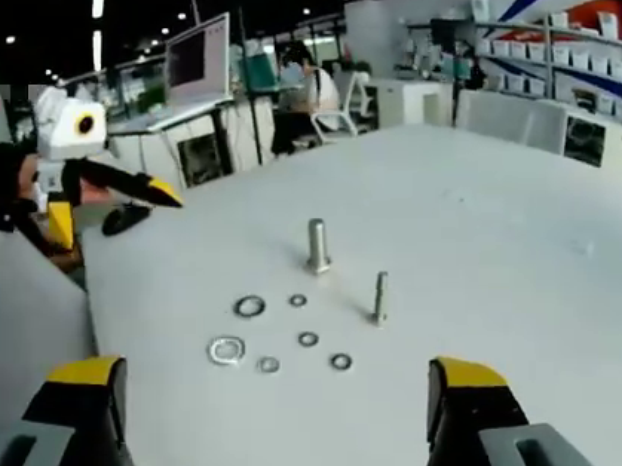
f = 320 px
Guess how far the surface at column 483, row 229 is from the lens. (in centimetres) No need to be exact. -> Somewhere near 43 centimetres.
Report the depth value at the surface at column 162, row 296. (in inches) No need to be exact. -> Looks like 14 inches.
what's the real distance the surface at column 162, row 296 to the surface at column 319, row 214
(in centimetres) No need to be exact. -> Around 28 centimetres, point to point.
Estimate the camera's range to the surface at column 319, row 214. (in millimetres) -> Looks like 523 millimetres.
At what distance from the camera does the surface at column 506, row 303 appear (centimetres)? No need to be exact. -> I'd say 30 centimetres.
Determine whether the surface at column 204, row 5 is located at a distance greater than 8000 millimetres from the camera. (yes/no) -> no
